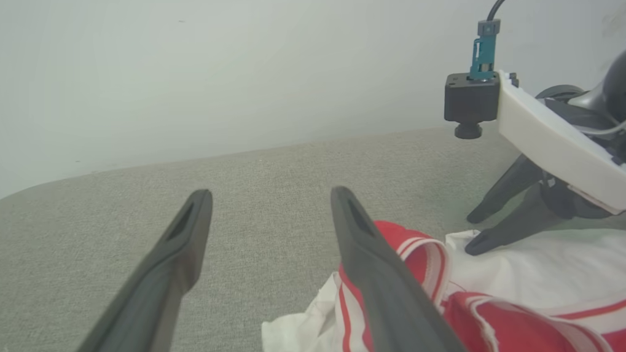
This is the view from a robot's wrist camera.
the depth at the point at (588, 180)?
Approximately 17 centimetres.
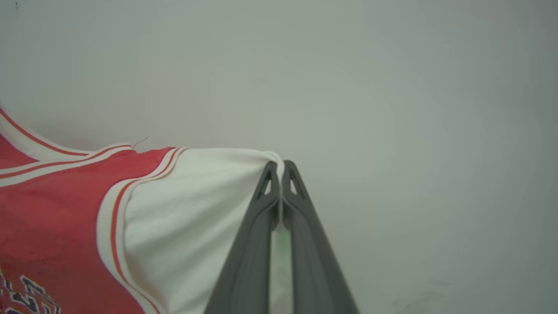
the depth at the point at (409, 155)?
Approximately 30 centimetres.
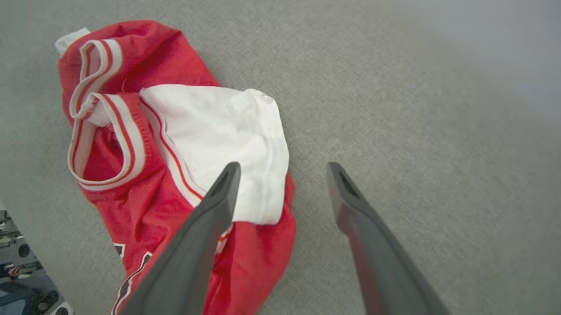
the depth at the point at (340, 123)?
Approximately 21 centimetres.
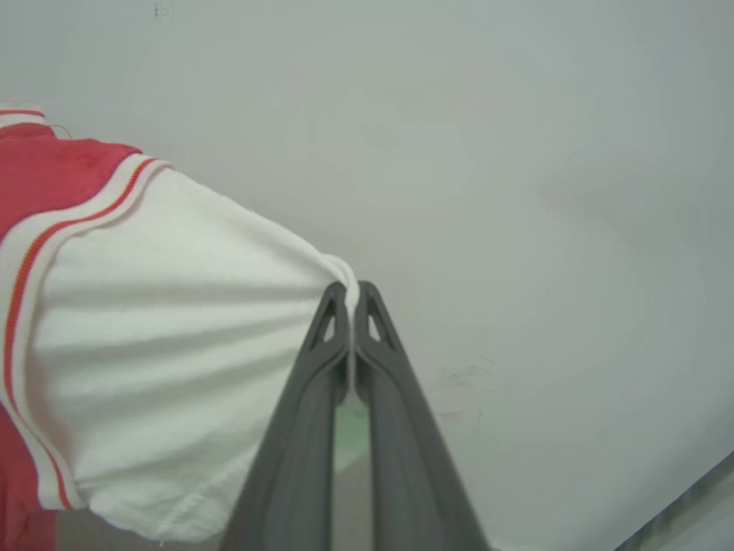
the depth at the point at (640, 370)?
Approximately 66 centimetres.
